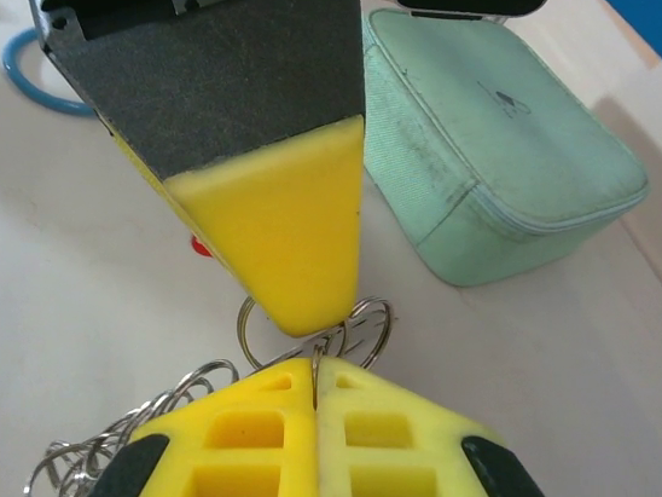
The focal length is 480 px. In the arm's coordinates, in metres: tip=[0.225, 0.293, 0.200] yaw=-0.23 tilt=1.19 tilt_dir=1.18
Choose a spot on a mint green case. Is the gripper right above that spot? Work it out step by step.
Mint green case: at (497, 172)
Where the gripper would land: below the picture
Gap right in the picture ≈ 0.184 m
Gap up in the picture ≈ 0.215 m
Picture right, in the arm's axes = (cos(yaw), sin(yaw)) = (cos(-0.23), sin(-0.23)) = (0.974, -0.228)
Picture up, in the arm's axes = (-sin(yaw), cos(yaw)) = (0.228, 0.974)
Move = gap right × picture right + gap up × picture up = 0.184 × (0.974, -0.228) + 0.215 × (0.228, 0.974) = (0.228, 0.167) m
Target = tip + move = (0.225, 0.293) + (0.228, 0.167) = (0.453, 0.460) m
Length of the move = √(0.228² + 0.167²) = 0.283 m
Lined up (within 0.02 m)? 0.283 ≥ 0.02, so no
